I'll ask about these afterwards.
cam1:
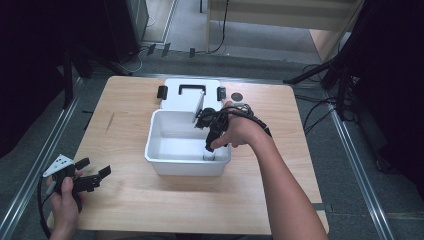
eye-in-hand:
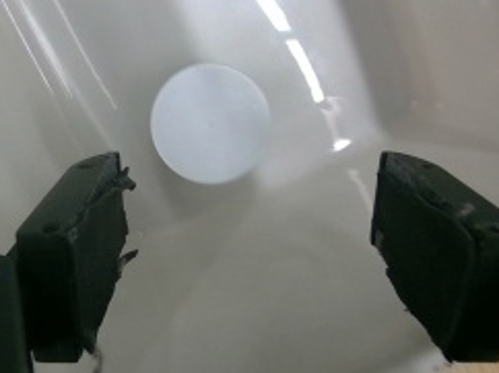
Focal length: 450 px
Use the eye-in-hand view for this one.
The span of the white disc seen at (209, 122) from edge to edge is 38mm.
